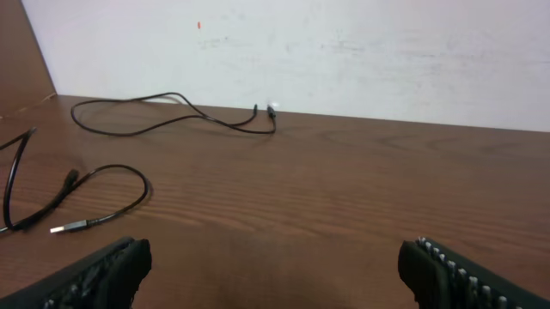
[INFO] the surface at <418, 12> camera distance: 500 millimeters
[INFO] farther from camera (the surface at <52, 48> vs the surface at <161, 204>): the surface at <52, 48>
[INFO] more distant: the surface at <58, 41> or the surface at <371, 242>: the surface at <58, 41>
